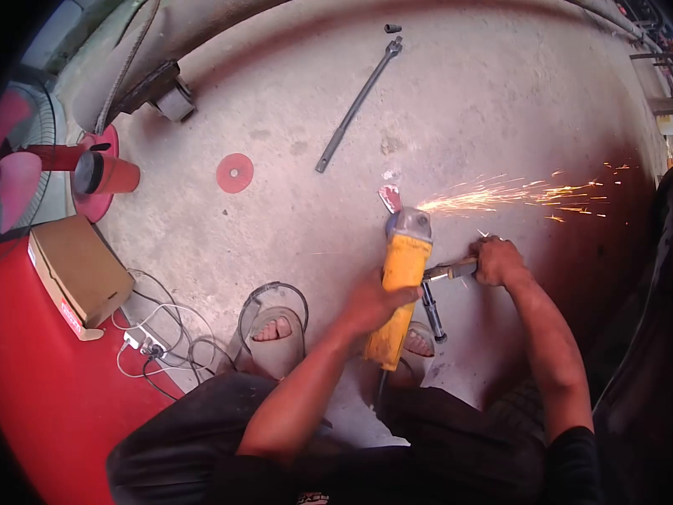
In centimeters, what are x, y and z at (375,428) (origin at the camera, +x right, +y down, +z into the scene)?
(10.3, 50.9, 61.3)

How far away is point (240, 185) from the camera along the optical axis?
0.475m

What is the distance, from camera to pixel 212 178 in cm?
47.1

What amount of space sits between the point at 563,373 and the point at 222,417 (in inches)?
20.52

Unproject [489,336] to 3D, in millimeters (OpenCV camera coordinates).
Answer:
(413, 228, 581)

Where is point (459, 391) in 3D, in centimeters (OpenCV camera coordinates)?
(34.5, 39.8, 59.8)

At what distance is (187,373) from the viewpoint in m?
0.556

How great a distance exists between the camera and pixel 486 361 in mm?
593

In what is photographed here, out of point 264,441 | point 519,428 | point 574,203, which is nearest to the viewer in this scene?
point 264,441

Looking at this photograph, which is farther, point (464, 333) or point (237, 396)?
point (464, 333)

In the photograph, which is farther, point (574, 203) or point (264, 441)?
point (574, 203)

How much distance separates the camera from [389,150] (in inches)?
19.20

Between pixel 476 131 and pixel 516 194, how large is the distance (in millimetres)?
178

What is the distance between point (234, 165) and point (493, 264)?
0.533 metres

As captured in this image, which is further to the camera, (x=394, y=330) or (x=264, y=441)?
(x=394, y=330)

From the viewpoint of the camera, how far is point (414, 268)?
37.4cm

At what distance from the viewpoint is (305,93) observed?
0.455 meters

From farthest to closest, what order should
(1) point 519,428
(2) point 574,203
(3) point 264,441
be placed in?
(2) point 574,203 → (1) point 519,428 → (3) point 264,441

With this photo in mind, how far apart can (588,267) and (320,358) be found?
83.7 centimetres

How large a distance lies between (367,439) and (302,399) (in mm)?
499

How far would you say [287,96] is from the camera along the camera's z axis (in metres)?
0.455

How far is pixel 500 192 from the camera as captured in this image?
1.638 feet

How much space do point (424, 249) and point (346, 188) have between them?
8.03 inches
